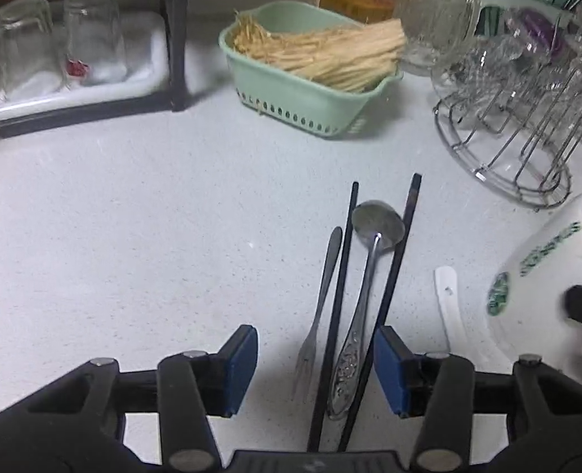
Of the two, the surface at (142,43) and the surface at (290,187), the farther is the surface at (142,43).
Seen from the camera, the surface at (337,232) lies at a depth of 0.291 meters.
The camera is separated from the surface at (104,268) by 0.246 meters.
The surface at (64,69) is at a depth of 0.311 meters.
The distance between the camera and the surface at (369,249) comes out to 0.286 meters.
